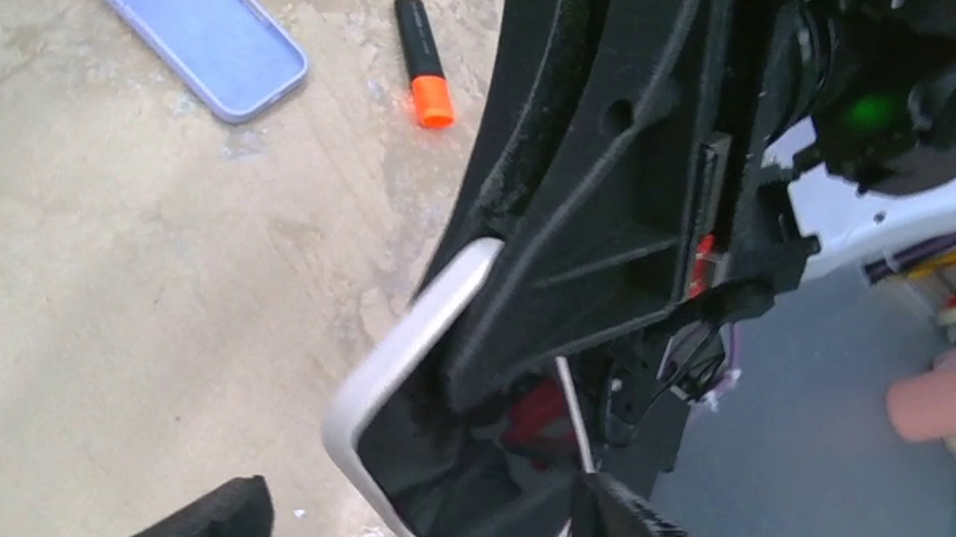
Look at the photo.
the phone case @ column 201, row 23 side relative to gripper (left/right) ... Left
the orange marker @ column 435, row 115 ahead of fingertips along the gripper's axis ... 38.1 centimeters
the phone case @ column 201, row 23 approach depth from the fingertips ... 36.8 centimeters
